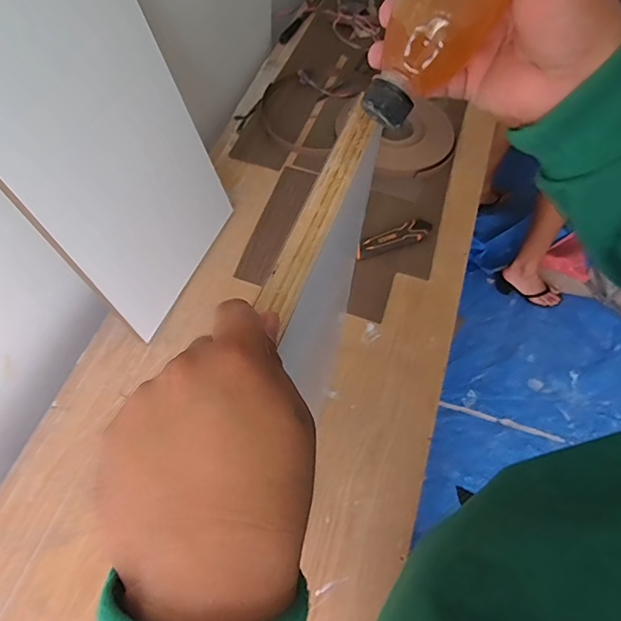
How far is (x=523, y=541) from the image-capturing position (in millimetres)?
300

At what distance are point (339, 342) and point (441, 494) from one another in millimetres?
685

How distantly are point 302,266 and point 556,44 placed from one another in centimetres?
18.4

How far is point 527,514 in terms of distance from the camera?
1.046 ft

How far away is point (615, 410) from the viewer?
4.872 feet

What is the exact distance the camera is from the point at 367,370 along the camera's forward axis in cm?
83.8

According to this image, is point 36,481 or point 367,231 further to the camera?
point 367,231

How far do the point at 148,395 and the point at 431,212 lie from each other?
98.4 centimetres

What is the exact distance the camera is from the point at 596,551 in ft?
0.830

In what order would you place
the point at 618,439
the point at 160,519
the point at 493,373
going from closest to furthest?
the point at 160,519 → the point at 618,439 → the point at 493,373

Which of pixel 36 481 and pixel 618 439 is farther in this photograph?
pixel 36 481

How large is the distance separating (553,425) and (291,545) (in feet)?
4.881

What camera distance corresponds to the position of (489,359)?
60.96 inches

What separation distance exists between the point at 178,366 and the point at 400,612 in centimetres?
28.1

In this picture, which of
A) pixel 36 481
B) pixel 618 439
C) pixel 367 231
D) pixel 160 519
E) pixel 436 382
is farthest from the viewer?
pixel 367 231

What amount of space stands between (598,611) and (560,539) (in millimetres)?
51

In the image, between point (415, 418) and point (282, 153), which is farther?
point (282, 153)

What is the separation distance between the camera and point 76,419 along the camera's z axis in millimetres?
726

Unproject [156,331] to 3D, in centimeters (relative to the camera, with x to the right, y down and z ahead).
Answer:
(-27.5, 3.9, 81.8)

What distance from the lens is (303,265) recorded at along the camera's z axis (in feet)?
0.913

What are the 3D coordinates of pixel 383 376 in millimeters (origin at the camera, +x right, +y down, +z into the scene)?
(122, 115, 836)

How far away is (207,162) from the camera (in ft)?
2.797

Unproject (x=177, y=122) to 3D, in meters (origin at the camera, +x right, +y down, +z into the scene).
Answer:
(-0.224, -0.312, 0.771)
